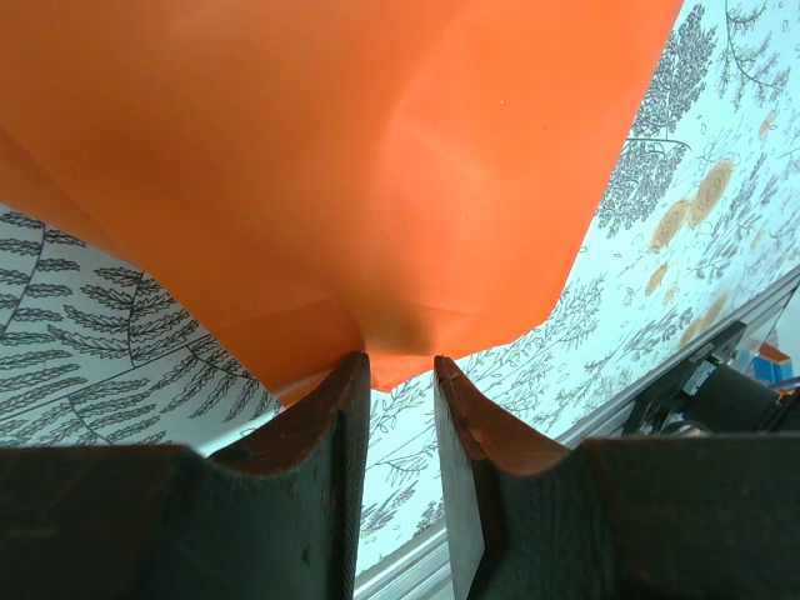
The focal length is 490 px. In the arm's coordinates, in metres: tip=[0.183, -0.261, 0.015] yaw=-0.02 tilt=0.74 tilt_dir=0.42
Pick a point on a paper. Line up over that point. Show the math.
Paper: at (351, 164)
Going straight down, the gripper lands at: (389, 354)
Gap right in the image ~ -0.011 m
Gap up in the image ~ 0.063 m
Image right, in the arm's axes = (cos(yaw), sin(yaw)) = (cos(-0.02), sin(-0.02)) = (1.000, -0.020)
Image up, in the arm's axes = (-sin(yaw), cos(yaw)) = (0.020, 1.000)
Move = gap right * image right + gap up * image up = -0.011 * (1.000, -0.020) + 0.063 * (0.020, 1.000) = (-0.010, 0.063) m
Goal = tip + move = (0.183, -0.261) + (-0.010, 0.063) = (0.173, -0.198) m
Distance to move = sqrt((-0.010)**2 + 0.063**2) = 0.064 m
Lined up to begin with (within 0.02 m)? 0.064 >= 0.02, so no
